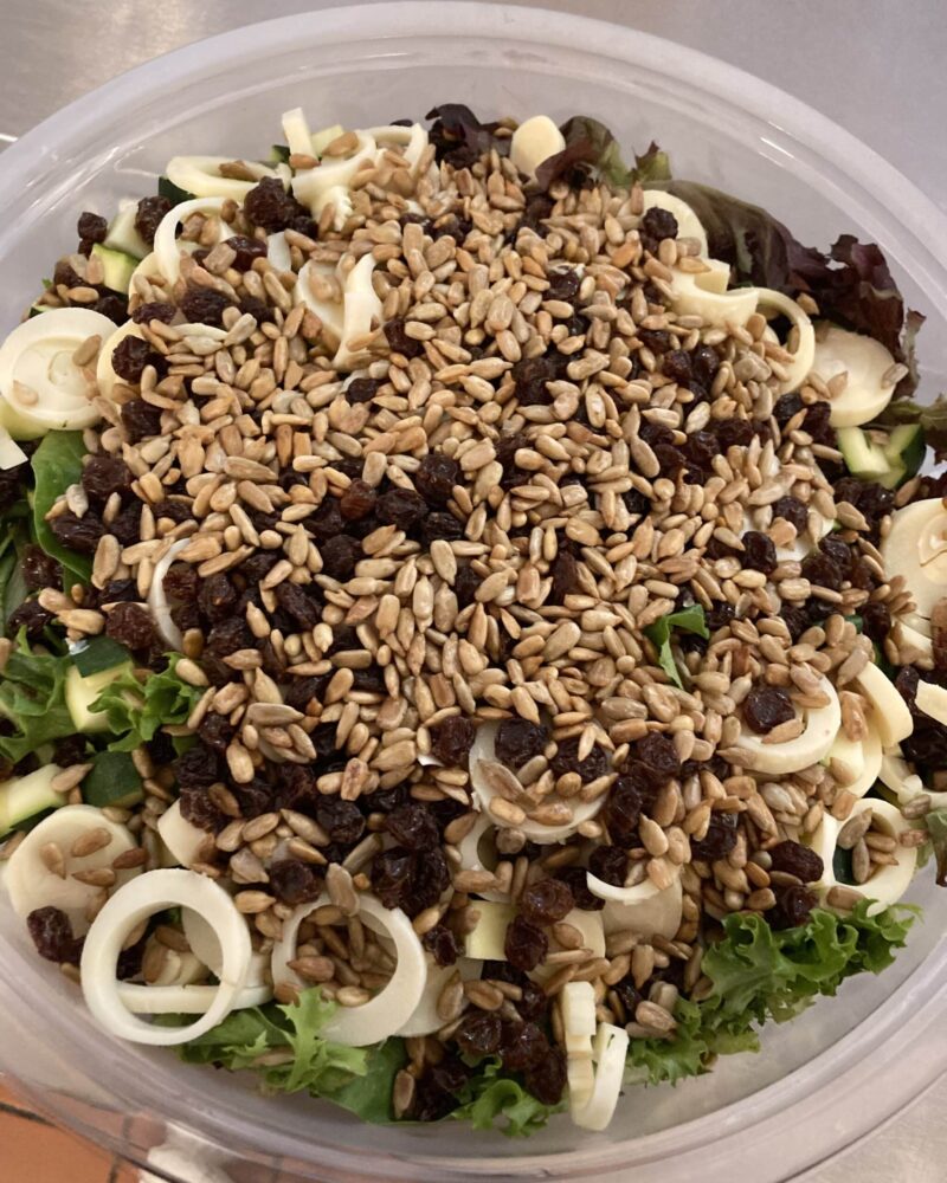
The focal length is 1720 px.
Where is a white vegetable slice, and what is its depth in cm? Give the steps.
Location: (139, 911)
Edge pixels: (97, 1020), (223, 889)
Apparent span = √((223 − 97)² + (1020 − 889)²) = 182 px
Real span ≈ 3.8 cm
Depth = focal length × real span / apparent span = 1720 × 3.8 / 182 = 35.9 cm
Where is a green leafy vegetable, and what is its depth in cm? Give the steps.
Location: (768, 983)
Edge pixels: (631, 1064), (906, 905)
Apparent span = √((906 − 631)² + (1064 − 905)²) = 318 px
Real span ≈ 6.9 cm
Depth = focal length × real span / apparent span = 1720 × 6.9 / 318 = 37.3 cm
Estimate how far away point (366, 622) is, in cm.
37.2
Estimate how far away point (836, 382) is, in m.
0.42
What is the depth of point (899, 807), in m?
0.40
